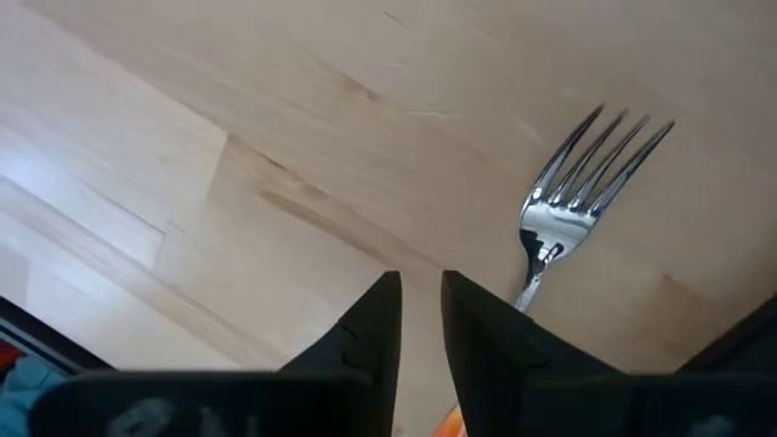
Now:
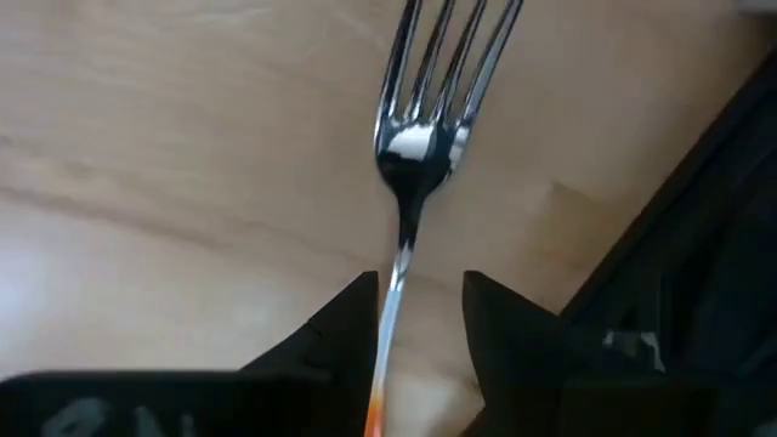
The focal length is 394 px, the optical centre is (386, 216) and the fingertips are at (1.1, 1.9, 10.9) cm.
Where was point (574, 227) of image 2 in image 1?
[676, 315]
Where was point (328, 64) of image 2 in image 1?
[502, 154]
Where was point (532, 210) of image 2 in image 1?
[639, 291]
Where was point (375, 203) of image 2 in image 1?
[510, 257]
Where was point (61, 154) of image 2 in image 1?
[311, 181]
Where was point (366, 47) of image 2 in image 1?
[531, 147]
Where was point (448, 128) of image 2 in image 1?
[581, 214]
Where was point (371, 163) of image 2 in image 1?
[514, 226]
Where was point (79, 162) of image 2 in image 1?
[320, 187]
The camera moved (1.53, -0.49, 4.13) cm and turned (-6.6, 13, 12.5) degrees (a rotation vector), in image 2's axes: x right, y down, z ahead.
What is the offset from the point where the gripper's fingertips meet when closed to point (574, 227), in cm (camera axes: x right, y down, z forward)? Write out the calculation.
In image 1: (676, 315)
Lens distortion: small
With the camera's turn undone = (676, 315) rotated by (6.6, -13, -12.5) degrees = (561, 212)
Disparity in y = 212 - 227 = -15 px
Pixels from centre = 212 - 216 = -4 px
Depth = (focal length * move down - pixels from centre * move ahead) / disparity = (394 * (-0.49) - (-4) * 4.13) / (-15) = (-193.06 - (-16.52)) / (-15) = -176.54 / (-15) = 11.8 cm
Right of the camera = (x - centre x) * depth / focal length = (574 - 386) * 11.8 / 394 = 5.6 cm
Down from the camera = (y - centre y) * depth / focal length = (227 - 216) * 11.8 / 394 = 0.3 cm
From the fingertips = (right, down, depth) - fingertips = (5.6, 0.3, 11.8) - (1.1, 1.9, 10.9) = (4.5, -1.6, 0.9) cm
Would closing now pinch that exact spot? maybe
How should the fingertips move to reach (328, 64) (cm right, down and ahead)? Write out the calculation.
In image 1: (502, 154)
Lens distortion: small
With the camera's turn undone = (502, 154) rotated by (6.6, -13, -12.5) degrees = (391, 96)
Disparity in x = 391 - 328 = 63 px
Pixels from centre = 391 - 386 = 5 px
Depth = (focal length * move right - pixels from centre * move ahead) / disparity = (394 * 1.53 - 5 * 4.13) / 63 = (602.82 - 20.65) / 63 = 582.17 / 63 = 9.2 cm
Right of the camera = (x - centre x) * depth / focal length = (328 - 386) * 9.2 / 394 = -1.4 cm
Down from the camera = (y - centre y) * depth / focal length = (64 - 216) * 9.2 / 394 = -3.5 cm
From the fingertips = (right, down, depth) - fingertips = (-1.4, -3.5, 9.2) - (1.1, 1.9, 10.9) = (-2.5, -5.4, -1.7) cm
Would closing now pinch that exact spot? no
